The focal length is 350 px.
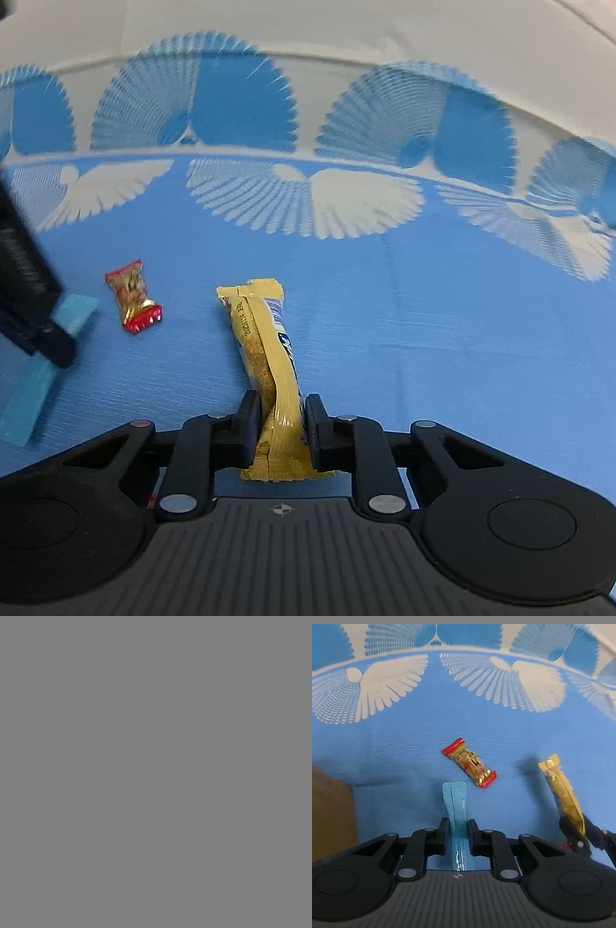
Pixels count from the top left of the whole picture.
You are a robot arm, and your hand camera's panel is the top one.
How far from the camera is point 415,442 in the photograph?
86mm

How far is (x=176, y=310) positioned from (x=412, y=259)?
0.187 meters

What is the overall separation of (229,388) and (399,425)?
0.092 metres

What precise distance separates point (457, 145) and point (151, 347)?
16.17 inches

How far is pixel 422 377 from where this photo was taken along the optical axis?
198mm

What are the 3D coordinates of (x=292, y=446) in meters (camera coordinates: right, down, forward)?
(-0.005, 0.049, 0.119)

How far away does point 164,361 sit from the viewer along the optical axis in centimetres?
19.1

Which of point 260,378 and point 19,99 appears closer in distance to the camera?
point 260,378

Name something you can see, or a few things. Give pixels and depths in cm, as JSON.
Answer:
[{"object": "yellow bar", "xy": [273, 360], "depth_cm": 14.4}]

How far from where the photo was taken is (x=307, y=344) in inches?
8.27

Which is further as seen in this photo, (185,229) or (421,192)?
(421,192)

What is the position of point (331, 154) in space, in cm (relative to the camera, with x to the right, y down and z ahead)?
(3.0, -18.5, 40.0)

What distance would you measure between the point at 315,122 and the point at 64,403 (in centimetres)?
38.1

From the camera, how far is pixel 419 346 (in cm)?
21.6

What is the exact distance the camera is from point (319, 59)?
0.338 metres

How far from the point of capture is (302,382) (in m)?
0.190

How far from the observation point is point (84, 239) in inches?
10.91

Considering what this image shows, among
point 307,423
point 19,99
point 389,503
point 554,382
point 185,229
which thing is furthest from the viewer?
point 19,99
